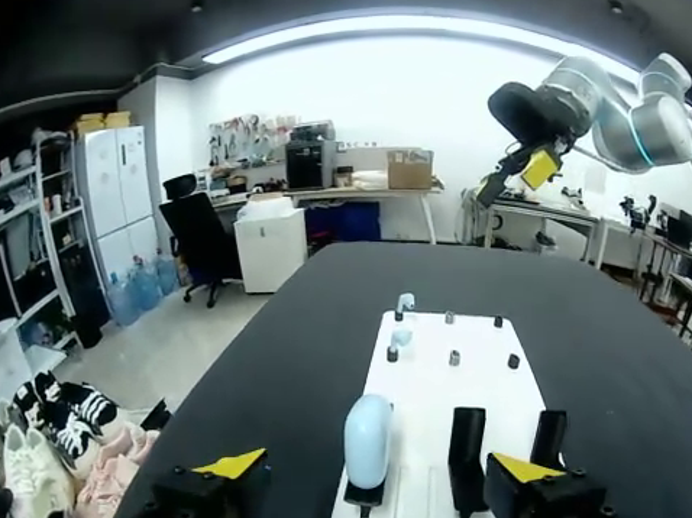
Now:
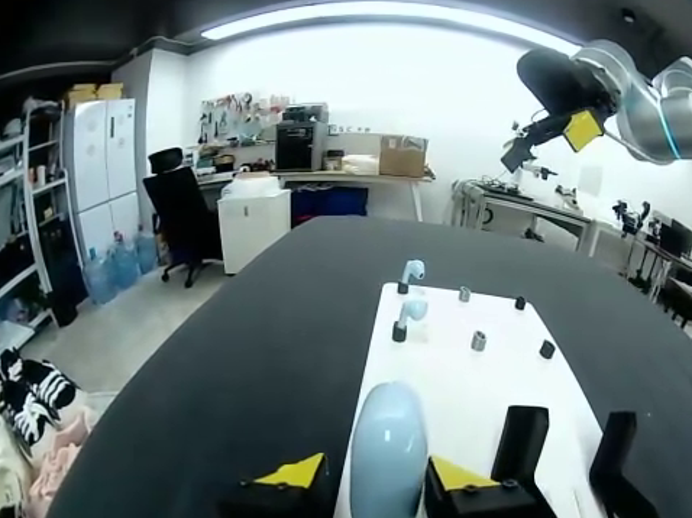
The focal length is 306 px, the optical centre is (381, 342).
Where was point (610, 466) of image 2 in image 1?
[544, 454]
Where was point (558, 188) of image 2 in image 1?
[563, 190]
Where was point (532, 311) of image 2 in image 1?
[509, 328]
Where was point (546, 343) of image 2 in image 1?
[512, 356]
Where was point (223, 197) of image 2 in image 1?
[239, 219]
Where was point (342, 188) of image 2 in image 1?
[354, 204]
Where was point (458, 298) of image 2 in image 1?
[444, 321]
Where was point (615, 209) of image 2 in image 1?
[623, 205]
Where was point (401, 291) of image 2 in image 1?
[397, 318]
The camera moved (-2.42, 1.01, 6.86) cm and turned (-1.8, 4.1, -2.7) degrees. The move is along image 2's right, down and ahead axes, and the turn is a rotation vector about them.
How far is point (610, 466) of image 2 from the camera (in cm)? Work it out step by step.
In image 1: (544, 454)
Lens distortion: too large to triangulate
Estimated depth ≈ 11.3 cm
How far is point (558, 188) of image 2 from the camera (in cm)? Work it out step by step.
In image 1: (563, 190)
Lens distortion: too large to triangulate
Estimated depth ≈ 197.5 cm
